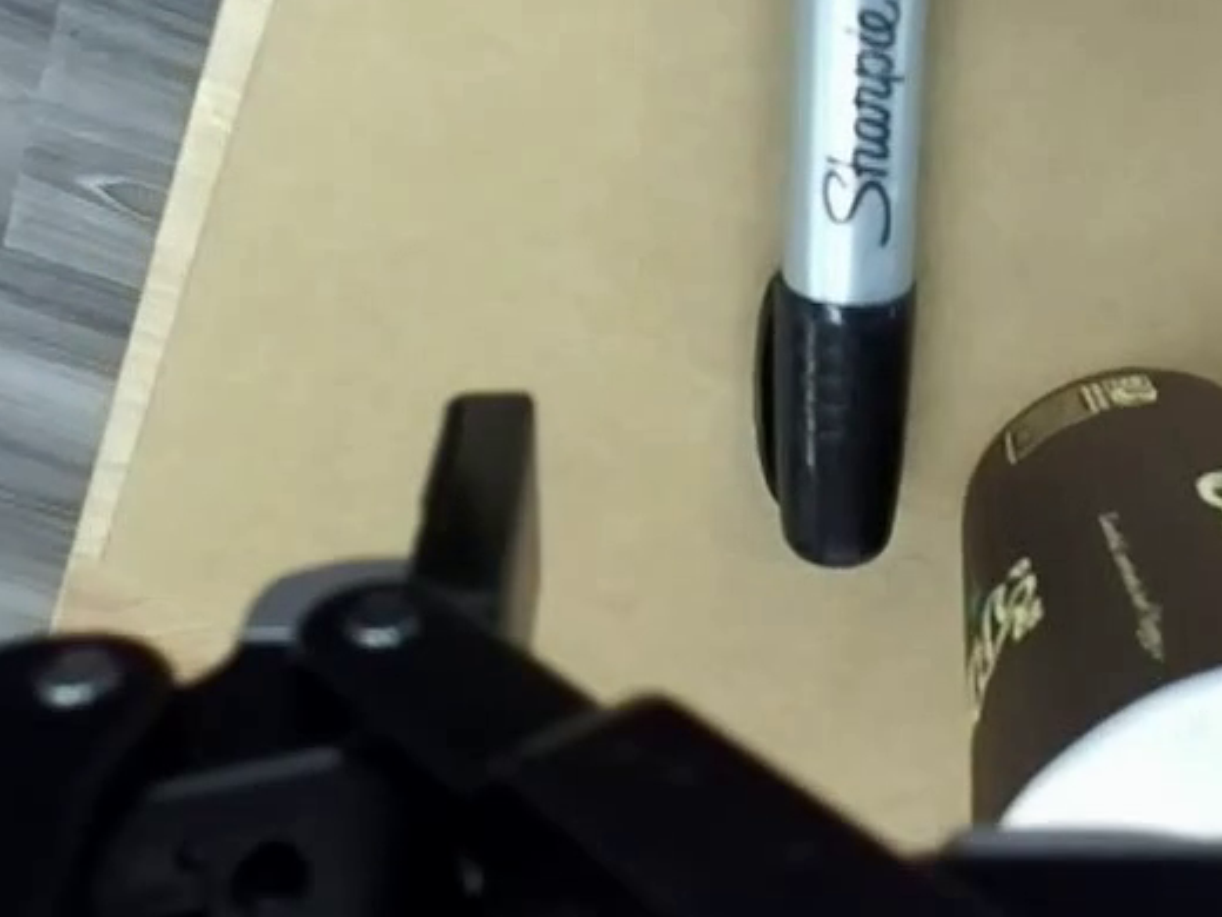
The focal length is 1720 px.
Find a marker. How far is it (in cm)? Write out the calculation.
Pixel: (833, 332)
Edges: (789, 134), (918, 141)
Apparent size = √((918 - 789)² + (141 - 134)²) = 129 px
True size ≈ 2.0 cm
Distance from the camera = focal length × true size / apparent size = 1720 × 2.0 / 129 = 26.7 cm
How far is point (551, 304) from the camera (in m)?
0.297
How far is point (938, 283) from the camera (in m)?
0.295
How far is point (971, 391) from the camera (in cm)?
30.2
